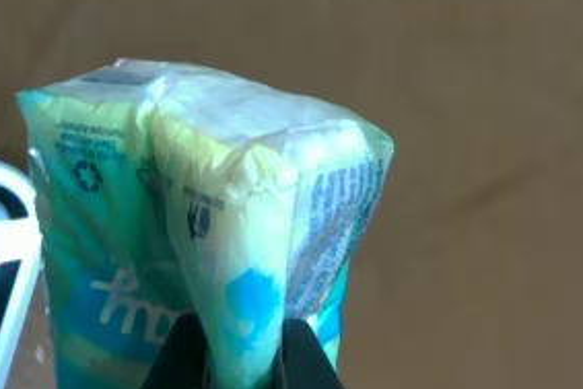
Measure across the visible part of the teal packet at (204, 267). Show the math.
Physical span ≈ 4.6 cm
Endpoints: (46, 270), (346, 266)
Span in pixels = √((346 − 46)² + (270 − 266)²) = 300 px
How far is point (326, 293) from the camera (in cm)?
9.8
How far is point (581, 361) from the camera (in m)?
0.261
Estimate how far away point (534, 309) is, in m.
0.249
